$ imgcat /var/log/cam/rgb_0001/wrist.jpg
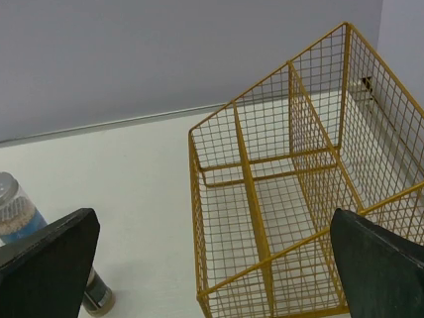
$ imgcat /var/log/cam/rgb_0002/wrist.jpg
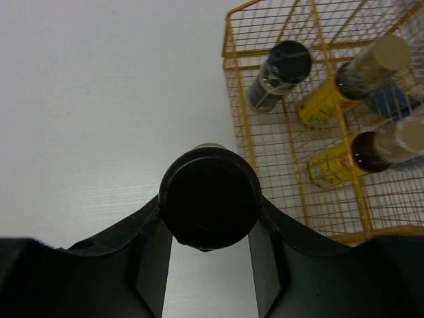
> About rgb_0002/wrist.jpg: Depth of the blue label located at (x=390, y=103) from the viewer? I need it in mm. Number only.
264
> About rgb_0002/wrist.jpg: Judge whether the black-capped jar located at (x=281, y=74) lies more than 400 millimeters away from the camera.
No.
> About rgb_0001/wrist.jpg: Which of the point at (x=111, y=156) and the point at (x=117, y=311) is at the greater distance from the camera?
point at (x=111, y=156)
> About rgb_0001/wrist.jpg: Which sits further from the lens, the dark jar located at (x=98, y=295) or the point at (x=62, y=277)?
dark jar located at (x=98, y=295)
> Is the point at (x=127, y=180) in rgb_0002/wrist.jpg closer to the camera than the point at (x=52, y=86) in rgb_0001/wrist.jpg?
Yes.
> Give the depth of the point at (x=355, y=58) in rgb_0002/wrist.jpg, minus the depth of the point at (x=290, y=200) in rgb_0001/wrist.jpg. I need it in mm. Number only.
-357
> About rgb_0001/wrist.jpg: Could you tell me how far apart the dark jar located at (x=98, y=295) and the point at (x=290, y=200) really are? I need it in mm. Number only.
293
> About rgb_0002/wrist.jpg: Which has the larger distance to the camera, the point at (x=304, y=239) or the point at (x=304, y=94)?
point at (x=304, y=94)
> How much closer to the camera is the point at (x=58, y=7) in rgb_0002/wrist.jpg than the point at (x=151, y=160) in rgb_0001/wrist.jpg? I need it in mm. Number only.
299
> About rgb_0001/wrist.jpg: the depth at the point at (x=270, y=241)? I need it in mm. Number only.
524
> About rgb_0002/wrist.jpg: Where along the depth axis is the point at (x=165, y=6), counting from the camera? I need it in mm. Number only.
403
